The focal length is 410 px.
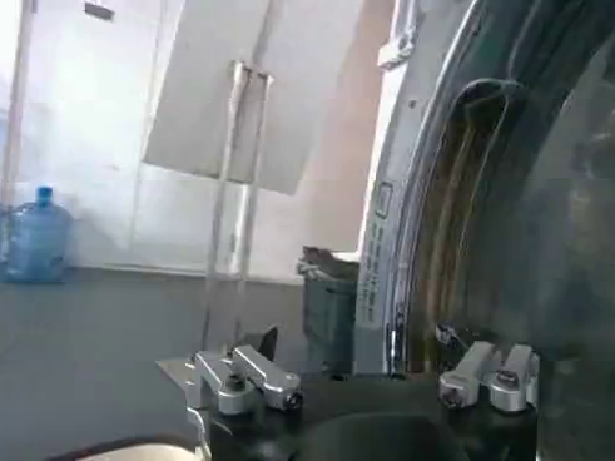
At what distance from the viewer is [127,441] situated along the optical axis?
60.3 cm

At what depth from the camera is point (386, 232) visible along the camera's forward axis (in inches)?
8.92

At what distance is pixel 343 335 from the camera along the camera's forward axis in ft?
5.229

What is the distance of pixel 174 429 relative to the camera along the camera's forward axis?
1.091m
